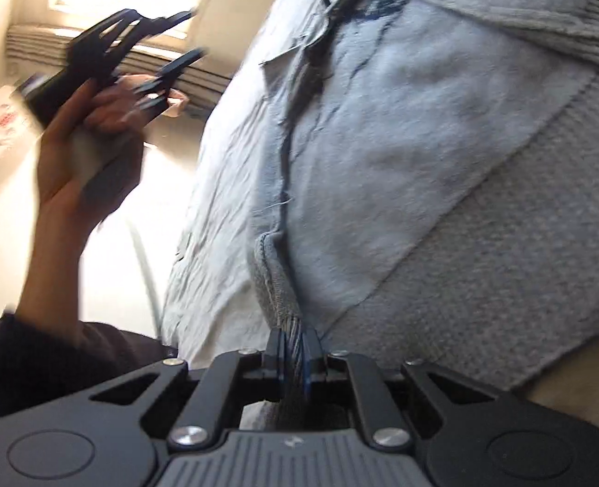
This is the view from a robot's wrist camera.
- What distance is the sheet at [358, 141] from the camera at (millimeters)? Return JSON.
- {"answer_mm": 213}
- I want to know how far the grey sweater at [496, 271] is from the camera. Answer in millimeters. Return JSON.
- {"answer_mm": 106}
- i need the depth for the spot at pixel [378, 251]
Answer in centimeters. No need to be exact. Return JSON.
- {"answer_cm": 17}
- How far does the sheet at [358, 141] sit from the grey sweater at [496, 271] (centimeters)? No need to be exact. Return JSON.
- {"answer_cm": 13}
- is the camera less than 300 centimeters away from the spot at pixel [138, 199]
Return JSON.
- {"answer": true}
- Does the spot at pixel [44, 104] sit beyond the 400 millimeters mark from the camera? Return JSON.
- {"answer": false}
